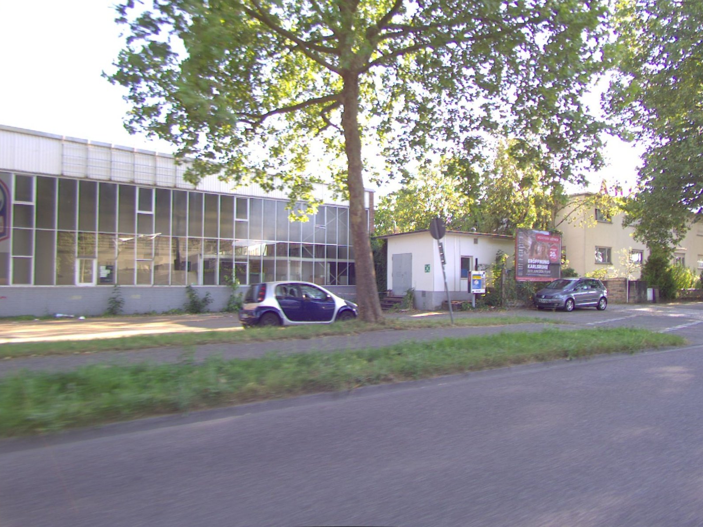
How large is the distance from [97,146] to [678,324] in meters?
24.5

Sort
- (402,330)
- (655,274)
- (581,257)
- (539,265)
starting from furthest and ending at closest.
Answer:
(581,257) → (655,274) → (539,265) → (402,330)

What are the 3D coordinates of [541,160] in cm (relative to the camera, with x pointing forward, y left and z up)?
(1219, -533, 277)

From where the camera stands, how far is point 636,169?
998 inches

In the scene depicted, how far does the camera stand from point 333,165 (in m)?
16.9

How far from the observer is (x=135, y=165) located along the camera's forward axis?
21.8 meters

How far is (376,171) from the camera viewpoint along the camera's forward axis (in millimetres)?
15598

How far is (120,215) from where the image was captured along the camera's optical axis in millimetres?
21427

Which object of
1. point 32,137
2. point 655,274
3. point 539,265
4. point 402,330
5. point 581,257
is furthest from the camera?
point 581,257

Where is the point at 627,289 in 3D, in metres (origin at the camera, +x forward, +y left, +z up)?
(27.67, -17.61, -1.58)

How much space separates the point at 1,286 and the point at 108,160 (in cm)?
717

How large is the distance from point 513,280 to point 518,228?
2.58 m

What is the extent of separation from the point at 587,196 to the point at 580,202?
5999 millimetres

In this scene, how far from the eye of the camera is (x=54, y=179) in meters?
20.1

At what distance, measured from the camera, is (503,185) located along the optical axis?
36039 millimetres

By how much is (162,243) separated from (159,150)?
4883 centimetres

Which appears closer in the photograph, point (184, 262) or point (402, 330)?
point (402, 330)

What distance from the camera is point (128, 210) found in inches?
857

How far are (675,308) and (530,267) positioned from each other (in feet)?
20.6

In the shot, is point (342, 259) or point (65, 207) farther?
point (342, 259)

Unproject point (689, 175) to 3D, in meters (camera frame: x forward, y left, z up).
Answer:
(20.72, -16.09, 4.00)

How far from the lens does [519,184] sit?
3309 cm

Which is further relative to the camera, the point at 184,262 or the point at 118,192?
the point at 184,262
